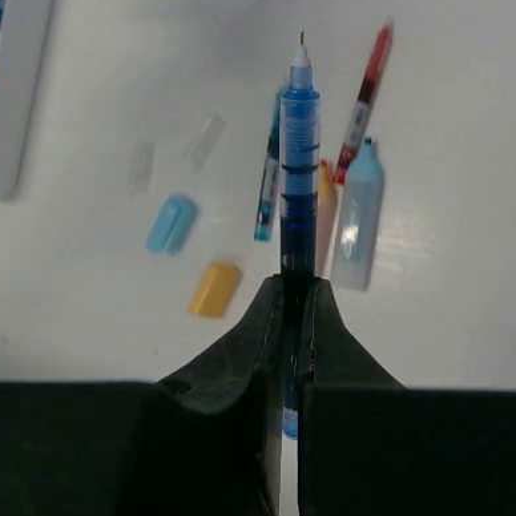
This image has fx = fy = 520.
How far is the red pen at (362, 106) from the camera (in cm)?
36.1
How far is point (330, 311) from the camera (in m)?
0.114
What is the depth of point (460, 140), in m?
0.339
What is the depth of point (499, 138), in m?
0.331
